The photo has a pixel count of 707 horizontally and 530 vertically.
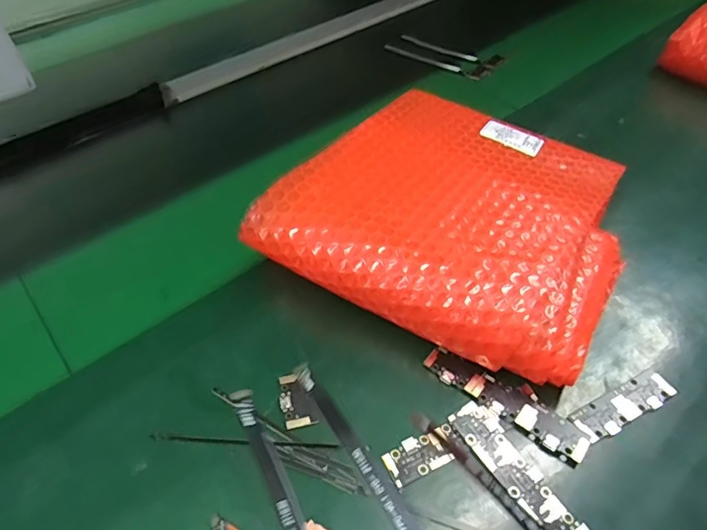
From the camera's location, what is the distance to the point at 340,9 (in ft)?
4.01

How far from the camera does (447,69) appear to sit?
2.055 ft

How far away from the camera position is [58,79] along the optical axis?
1.20m

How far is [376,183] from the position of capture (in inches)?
14.95

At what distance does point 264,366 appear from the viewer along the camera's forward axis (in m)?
0.34

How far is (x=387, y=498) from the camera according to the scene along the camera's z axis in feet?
0.54

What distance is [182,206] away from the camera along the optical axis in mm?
519

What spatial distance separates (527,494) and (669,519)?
0.258 feet

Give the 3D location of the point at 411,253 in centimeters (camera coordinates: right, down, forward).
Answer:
(3.9, -0.8, 33.7)

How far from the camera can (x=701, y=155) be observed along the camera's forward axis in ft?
1.68

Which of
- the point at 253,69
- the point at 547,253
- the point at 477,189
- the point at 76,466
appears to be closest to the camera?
the point at 76,466

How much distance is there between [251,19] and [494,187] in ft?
3.63

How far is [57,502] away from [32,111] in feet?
3.85

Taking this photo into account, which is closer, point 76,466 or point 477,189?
point 76,466

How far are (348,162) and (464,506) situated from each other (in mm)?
251

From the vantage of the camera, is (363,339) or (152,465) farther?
(363,339)

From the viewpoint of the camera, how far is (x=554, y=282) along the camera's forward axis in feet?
1.08

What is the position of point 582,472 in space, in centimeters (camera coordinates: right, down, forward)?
(13.5, 12.2, 29.5)

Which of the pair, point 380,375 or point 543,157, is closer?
point 380,375

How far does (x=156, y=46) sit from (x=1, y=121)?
400 mm

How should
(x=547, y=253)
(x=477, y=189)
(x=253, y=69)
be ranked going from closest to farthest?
(x=547, y=253)
(x=477, y=189)
(x=253, y=69)

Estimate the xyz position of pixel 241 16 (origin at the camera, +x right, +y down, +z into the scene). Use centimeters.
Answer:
(-28.1, -62.2, 125.6)

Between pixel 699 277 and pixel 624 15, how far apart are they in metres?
0.52
